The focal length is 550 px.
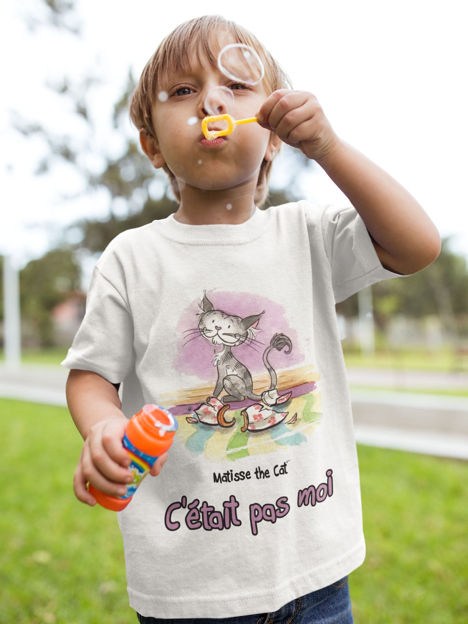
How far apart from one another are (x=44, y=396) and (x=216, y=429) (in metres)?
6.36

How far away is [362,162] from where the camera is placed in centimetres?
70

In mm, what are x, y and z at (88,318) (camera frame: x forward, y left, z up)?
(792, 207, -10)

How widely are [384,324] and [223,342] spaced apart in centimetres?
1284

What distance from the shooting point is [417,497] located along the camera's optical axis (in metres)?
2.64

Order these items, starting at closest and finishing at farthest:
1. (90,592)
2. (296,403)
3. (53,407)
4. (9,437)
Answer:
(296,403)
(90,592)
(9,437)
(53,407)

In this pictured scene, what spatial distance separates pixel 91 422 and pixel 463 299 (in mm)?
11042

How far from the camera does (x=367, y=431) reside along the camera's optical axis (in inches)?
161

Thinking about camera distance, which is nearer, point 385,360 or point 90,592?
point 90,592

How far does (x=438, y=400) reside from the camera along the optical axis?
570 centimetres

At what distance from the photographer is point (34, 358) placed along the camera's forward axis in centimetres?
1199

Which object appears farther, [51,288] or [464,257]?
[464,257]

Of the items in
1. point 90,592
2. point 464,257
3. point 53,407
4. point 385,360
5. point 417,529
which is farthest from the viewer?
point 385,360

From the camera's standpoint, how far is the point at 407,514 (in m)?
2.46

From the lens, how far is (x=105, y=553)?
7.14 ft

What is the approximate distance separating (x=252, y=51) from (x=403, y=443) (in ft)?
10.7

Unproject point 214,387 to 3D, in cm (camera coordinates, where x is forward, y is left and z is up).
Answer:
(76, 3, -10)

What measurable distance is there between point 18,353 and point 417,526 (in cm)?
1064

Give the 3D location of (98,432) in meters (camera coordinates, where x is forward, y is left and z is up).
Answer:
(0.61, 0.15, -0.13)

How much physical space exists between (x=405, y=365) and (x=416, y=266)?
11.4 m

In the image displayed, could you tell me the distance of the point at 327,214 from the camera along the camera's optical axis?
32.9 inches

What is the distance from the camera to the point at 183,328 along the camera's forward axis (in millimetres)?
772

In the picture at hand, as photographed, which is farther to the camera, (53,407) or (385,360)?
(385,360)
